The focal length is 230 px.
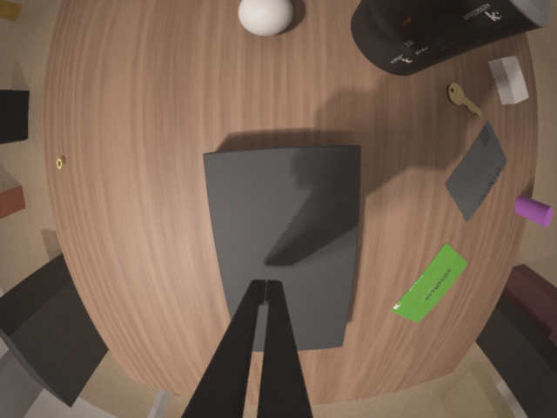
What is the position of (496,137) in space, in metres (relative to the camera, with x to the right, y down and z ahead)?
(0.211, -0.069, 0.137)

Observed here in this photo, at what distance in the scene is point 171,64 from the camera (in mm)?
131

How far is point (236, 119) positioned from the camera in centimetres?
14.4

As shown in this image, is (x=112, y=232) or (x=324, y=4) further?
(x=112, y=232)

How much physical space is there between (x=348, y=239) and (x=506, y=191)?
0.662 feet

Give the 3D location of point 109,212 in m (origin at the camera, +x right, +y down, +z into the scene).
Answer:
(-0.154, 0.003, 0.165)

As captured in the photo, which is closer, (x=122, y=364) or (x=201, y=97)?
(x=201, y=97)

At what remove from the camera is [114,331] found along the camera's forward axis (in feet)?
0.702

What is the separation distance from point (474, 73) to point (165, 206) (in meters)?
0.296

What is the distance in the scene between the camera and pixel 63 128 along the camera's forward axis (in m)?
0.141

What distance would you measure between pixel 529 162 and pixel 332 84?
10.26 inches

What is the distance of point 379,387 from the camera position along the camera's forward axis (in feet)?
0.788

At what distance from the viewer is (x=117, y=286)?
189 millimetres

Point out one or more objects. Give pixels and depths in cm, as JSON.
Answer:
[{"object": "can", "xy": [433, 33], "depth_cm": 6.3}, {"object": "bulb", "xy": [265, 16], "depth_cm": 9.7}, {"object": "cylinder", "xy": [528, 210], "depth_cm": 13.5}, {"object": "box", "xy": [289, 232], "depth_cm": 14.0}, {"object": "nut", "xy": [60, 163], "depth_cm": 15.0}, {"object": "card", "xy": [431, 285], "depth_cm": 18.2}]

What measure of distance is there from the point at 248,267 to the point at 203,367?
0.189m

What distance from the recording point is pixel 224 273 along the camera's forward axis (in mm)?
150

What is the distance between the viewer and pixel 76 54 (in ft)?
0.391

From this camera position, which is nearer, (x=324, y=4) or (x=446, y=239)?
(x=324, y=4)
